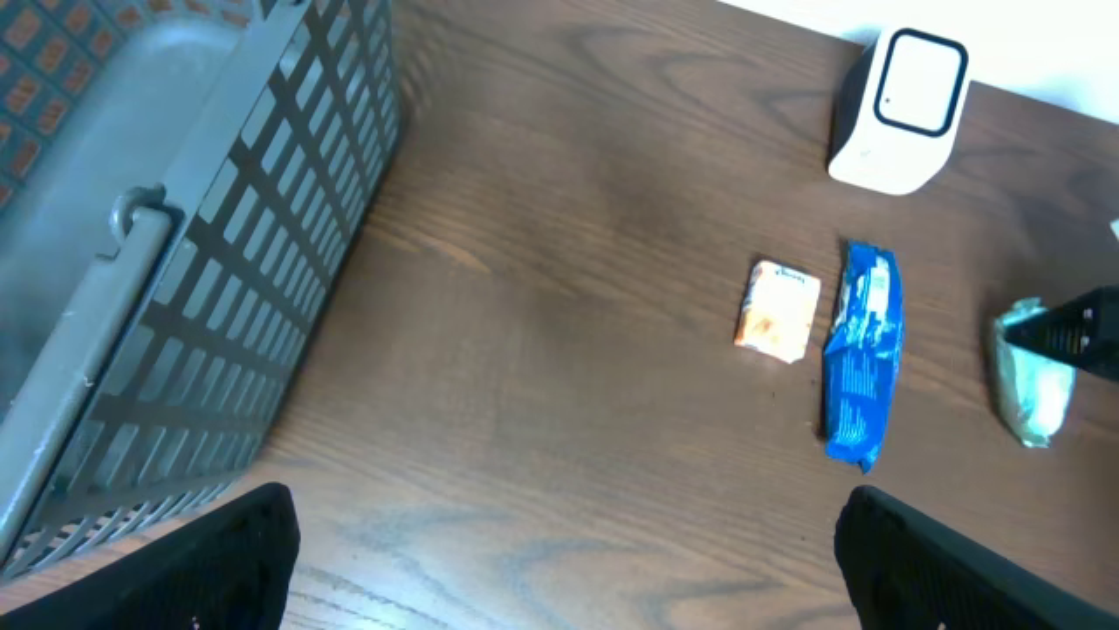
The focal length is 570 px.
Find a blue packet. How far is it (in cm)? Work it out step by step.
Position in the image: (868, 326)
Opposite edges: (840, 459), (884, 250)
Size in pixels = sqrt((884 - 840)^2 + (459 - 250)^2) = 214 px
Real size ≈ 18.4 cm
Distance = focal length * real size / size in pixels = 570 * 18.4 / 214 = 49.0 cm
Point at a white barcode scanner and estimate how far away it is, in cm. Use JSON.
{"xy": [899, 105], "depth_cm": 48.3}
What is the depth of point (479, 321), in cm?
46.8
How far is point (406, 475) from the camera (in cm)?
43.1
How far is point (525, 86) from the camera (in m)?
0.531
